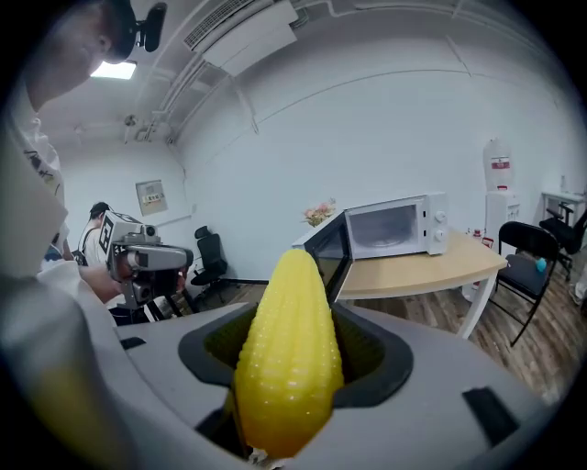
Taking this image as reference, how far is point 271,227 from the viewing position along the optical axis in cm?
172.0

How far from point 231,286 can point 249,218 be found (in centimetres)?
134.0

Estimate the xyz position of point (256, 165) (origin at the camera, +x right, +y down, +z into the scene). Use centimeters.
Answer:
(-46.1, -84.2, 153.7)

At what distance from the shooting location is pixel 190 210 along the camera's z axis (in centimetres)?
229.0

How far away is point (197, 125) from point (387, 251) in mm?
3029

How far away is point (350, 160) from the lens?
3.759 feet

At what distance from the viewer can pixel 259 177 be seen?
1.569 m

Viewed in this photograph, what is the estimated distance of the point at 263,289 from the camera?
6.545ft

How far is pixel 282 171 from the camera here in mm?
1433

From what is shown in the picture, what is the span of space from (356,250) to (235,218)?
1.768 meters

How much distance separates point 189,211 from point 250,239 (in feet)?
5.033

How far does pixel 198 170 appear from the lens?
1.960m

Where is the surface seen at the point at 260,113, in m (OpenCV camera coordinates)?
(-0.398, -1.446, 1.305)

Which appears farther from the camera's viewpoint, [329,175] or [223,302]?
[223,302]

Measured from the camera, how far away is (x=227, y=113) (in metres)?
1.451

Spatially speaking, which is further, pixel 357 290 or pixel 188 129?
pixel 188 129

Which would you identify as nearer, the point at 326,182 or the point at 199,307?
the point at 326,182

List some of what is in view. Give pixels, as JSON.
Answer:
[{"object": "white microwave", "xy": [399, 225]}, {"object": "corn", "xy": [289, 359]}]
